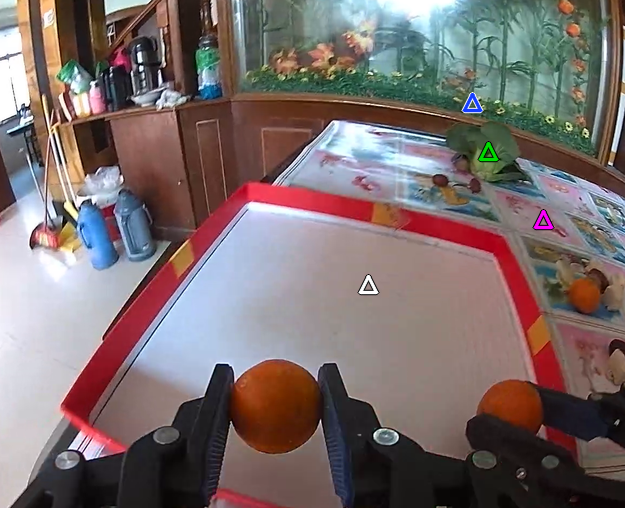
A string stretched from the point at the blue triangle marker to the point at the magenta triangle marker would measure 106.7 centimeters.
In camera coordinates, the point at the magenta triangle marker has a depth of 40.5 centimeters.
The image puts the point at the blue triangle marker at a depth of 121.1 centimeters.
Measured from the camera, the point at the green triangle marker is 47.8 centimeters away.
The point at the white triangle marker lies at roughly 24.7 centimeters from the camera.
